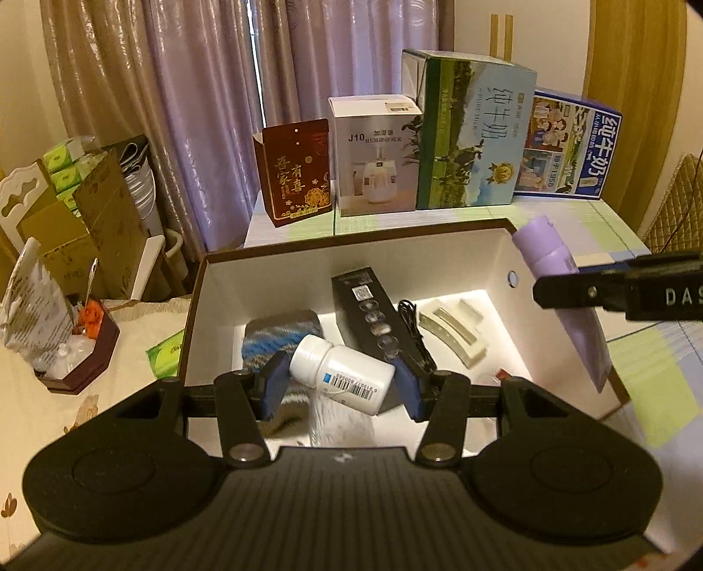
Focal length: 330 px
Should someone behind the camera, looking the same way, grab the green milk carton case near (470, 132) with their right or left hand to avoid reaching across their body?
Right.
If you faced the camera, which of your ears, right or left, would be nearer to the blue milk case near (567, 145)?
Left.
Suppose a half-photo thumbnail must include the part of the open white storage box near (483, 246). Which half, left or right, should it show?
Right.
If a printer prints this photo starting from its top edge, which of the tube or the white pill bottle near (345, 371) gets printed first?
The tube.
